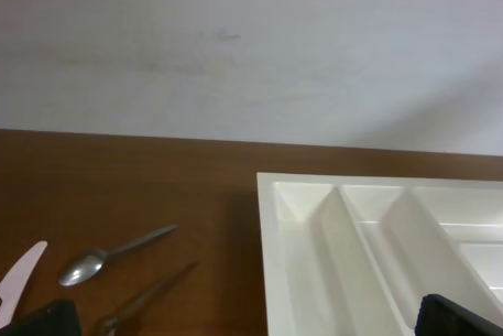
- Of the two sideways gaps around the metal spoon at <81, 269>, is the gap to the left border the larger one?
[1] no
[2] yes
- [1] no
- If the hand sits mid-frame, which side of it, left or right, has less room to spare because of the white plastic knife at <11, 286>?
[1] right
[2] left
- [2] left
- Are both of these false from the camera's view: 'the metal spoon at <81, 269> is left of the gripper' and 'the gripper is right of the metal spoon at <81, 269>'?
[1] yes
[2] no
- [2] no
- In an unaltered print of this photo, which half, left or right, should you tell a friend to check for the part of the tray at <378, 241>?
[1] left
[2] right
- [2] right
